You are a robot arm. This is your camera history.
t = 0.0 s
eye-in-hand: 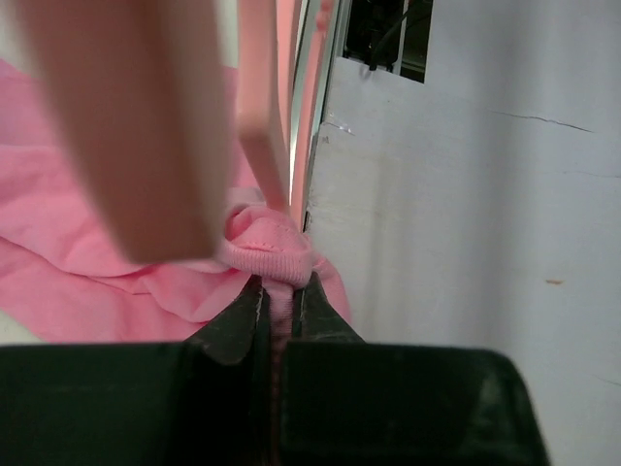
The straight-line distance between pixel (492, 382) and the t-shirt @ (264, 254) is 0.090 metres.
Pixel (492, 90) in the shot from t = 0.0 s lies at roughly 0.519 metres from the camera.
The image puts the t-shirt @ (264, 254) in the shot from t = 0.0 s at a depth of 0.117 metres.
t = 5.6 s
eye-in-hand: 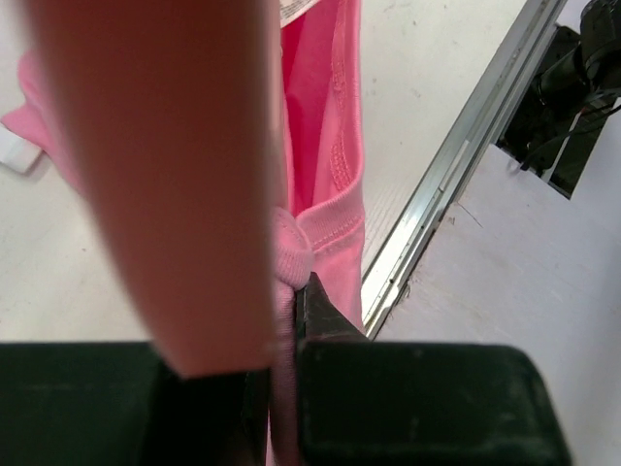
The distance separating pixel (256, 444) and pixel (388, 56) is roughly 0.468 metres.
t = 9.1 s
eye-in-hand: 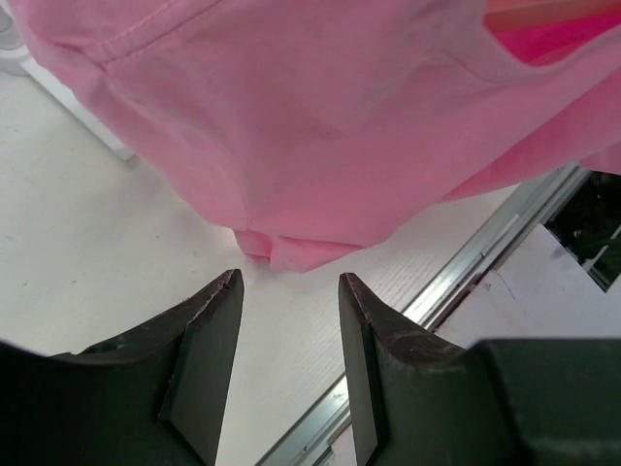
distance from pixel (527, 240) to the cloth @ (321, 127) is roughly 0.387 metres
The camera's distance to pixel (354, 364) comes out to 0.109 metres.
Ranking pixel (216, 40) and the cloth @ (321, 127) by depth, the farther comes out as the cloth @ (321, 127).
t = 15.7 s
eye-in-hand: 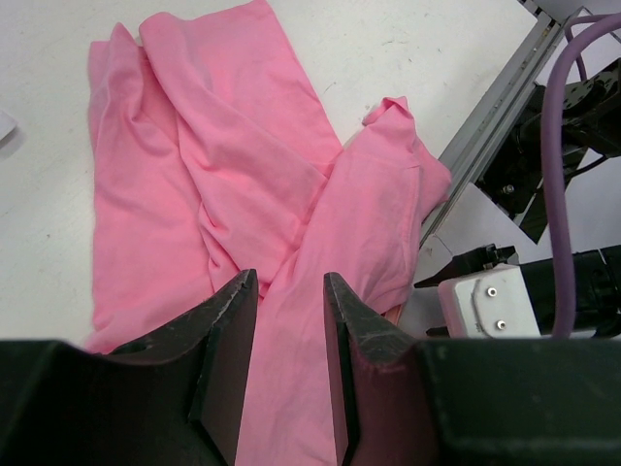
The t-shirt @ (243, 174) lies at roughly 0.381 metres from the camera.
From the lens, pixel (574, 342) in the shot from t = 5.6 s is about 0.424 metres away.
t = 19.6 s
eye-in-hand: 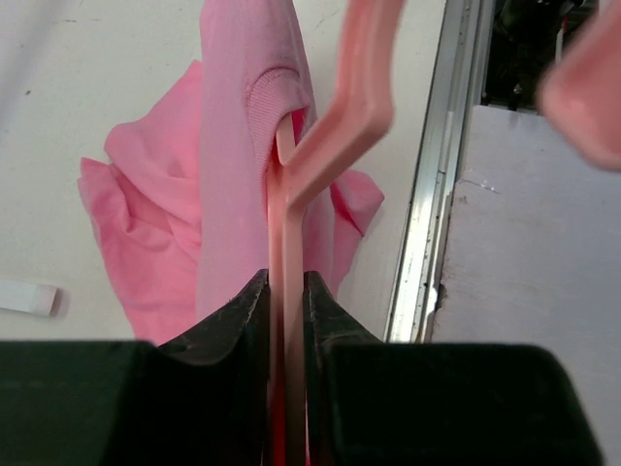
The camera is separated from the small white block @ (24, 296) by 0.383 metres.
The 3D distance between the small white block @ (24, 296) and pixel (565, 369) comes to 0.527 metres.
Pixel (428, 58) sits 0.434 metres from the camera.
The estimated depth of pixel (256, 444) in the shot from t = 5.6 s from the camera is 0.078 metres.
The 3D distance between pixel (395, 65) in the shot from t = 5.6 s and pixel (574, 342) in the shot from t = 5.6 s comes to 0.378 metres.
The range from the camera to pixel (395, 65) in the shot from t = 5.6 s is 0.451 metres.
